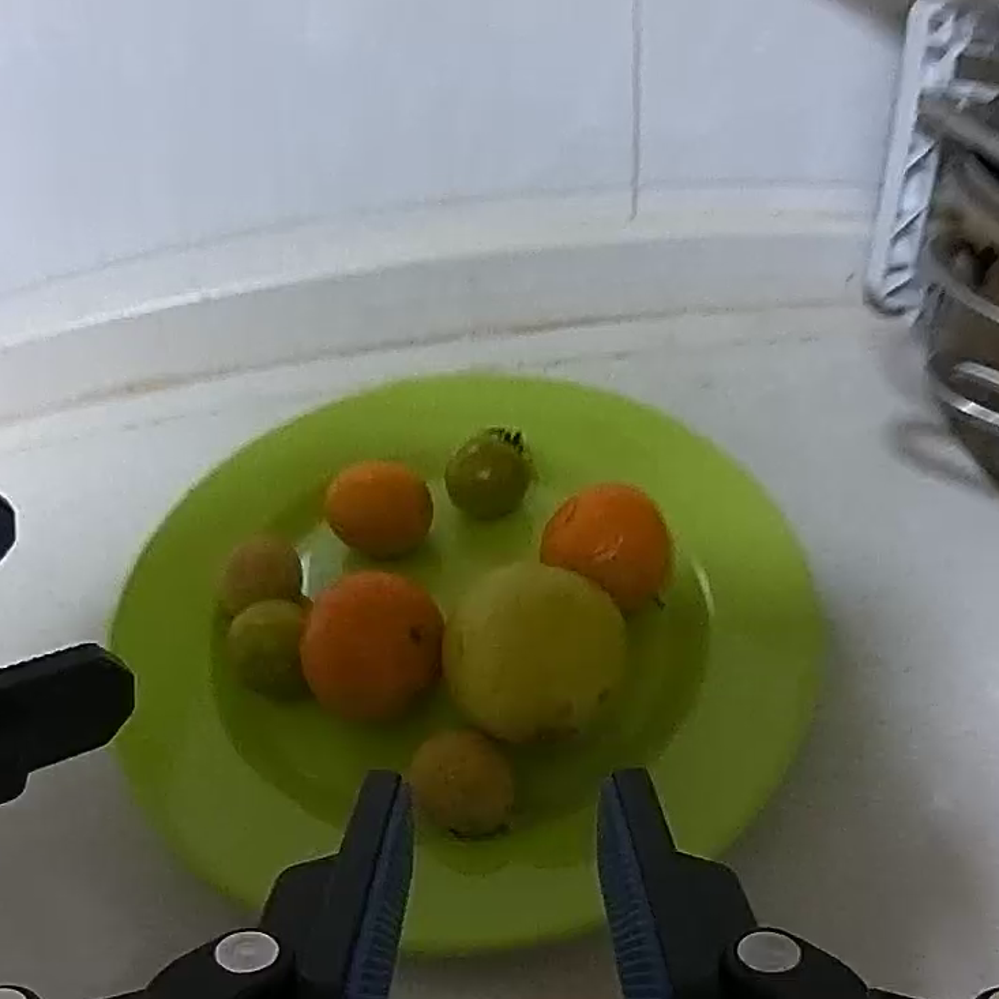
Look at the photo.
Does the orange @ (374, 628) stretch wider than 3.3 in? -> no
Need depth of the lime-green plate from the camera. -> 9 in
